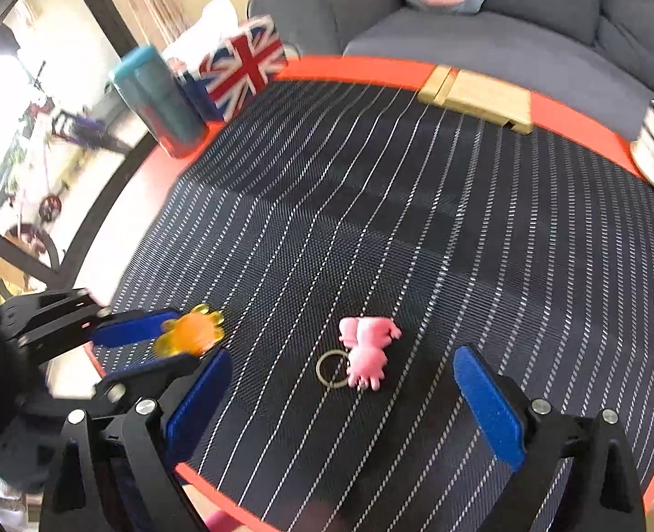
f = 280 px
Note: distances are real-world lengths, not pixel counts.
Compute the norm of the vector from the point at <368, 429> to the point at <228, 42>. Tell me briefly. About 42.9 cm.
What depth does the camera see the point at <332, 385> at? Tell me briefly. Looks like 16.7 cm.
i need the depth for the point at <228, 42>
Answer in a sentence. Its depth is about 26.1 cm.
